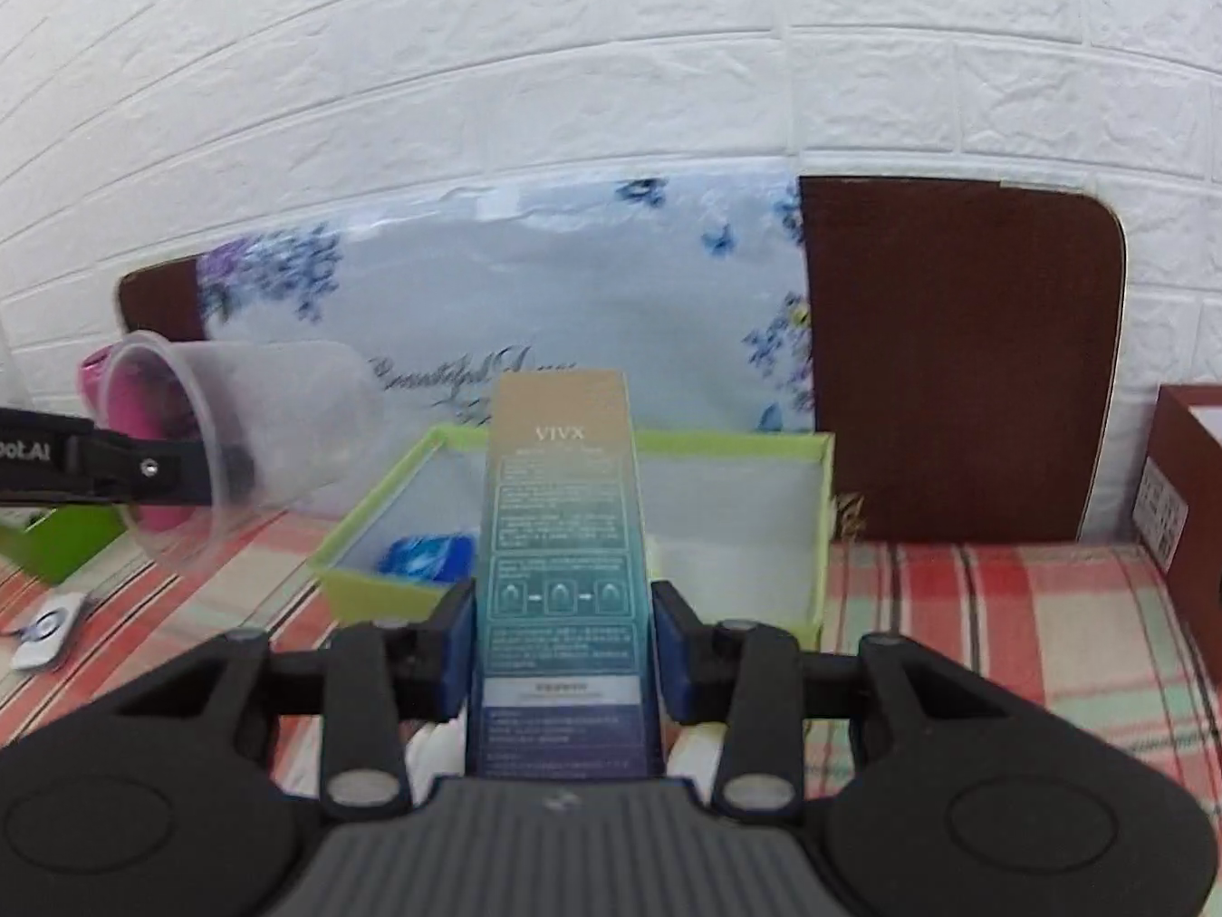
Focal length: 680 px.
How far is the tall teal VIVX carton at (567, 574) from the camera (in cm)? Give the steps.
Real span ≈ 3.6 cm
Edges: (476, 574), (648, 574)
Apparent span = 648 − 476 = 172 px
Distance from the camera = focal length × real span ÷ apparent span = 680 × 3.6 ÷ 172 = 14.2 cm
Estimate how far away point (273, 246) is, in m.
0.479
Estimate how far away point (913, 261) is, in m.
0.341
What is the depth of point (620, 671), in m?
0.120
